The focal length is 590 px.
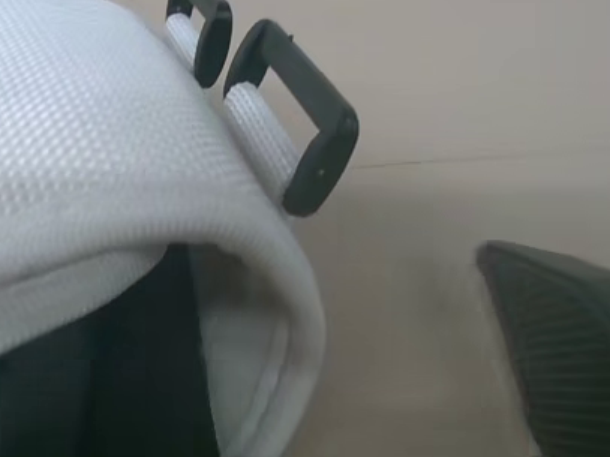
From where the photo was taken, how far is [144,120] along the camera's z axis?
77 mm

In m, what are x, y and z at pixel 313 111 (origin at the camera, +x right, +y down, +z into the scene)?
(0.001, -0.019, 0.097)

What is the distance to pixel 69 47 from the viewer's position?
0.294 feet

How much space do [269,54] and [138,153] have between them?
5.3 cm

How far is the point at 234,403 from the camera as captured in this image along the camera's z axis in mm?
85

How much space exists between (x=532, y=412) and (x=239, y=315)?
0.043m

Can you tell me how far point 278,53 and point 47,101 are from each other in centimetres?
5.1

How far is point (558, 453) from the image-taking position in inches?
3.08

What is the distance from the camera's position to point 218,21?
0.122 metres

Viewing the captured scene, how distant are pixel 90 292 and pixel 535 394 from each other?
6.1 cm

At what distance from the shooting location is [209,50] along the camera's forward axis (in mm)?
121

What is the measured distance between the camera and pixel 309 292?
81mm

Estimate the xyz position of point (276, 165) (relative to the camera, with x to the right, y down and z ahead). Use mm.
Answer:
(-4, -10, 92)

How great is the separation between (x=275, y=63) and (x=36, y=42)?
0.144 ft

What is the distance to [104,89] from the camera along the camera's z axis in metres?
0.081

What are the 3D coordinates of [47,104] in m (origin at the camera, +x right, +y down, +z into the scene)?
(-0.033, -0.016, 0.073)

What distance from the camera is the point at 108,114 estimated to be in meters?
0.075
